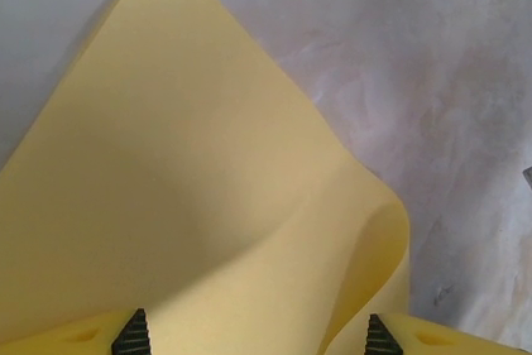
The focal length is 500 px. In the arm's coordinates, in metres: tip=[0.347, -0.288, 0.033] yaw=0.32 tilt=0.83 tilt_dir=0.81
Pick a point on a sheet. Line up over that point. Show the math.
Sheet: pixel (172, 162)
Spot straight below the gripper: (199, 307)
Error right in the picture ~ -0.007 m
Error up in the picture ~ 0.032 m
Picture right, in the arm's axes = (cos(yaw), sin(yaw)) = (cos(0.32), sin(0.32)) = (0.949, 0.315)
Picture up, in the arm's axes = (-sin(yaw), cos(yaw)) = (-0.315, 0.949)
Move = error right * picture right + error up * picture up = -0.007 * (0.949, 0.315) + 0.032 * (-0.315, 0.949) = (-0.017, 0.028) m
Goal = tip + move = (0.347, -0.288) + (-0.017, 0.028) = (0.330, -0.260) m
Distance to move = sqrt((-0.017)**2 + 0.028**2) = 0.033 m
Lined up already (within 0.02 m)? 0.033 >= 0.02, so no
